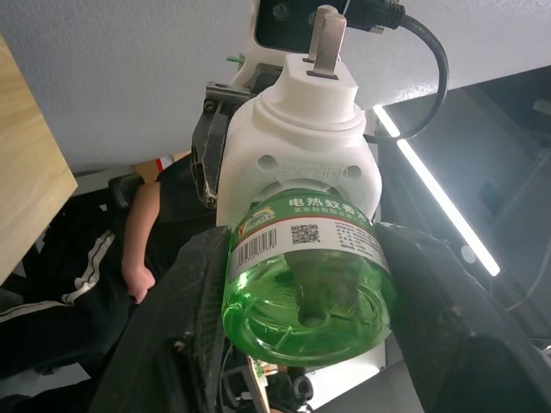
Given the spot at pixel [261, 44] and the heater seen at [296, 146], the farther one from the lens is the spot at pixel [261, 44].
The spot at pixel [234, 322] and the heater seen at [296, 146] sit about 51mm from each other.
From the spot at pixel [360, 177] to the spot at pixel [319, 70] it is 36mm.
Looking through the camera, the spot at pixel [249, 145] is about 99mm away.
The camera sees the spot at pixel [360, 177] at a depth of 103mm.
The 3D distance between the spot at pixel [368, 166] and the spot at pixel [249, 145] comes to 36mm.
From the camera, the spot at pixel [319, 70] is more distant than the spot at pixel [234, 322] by 28mm.
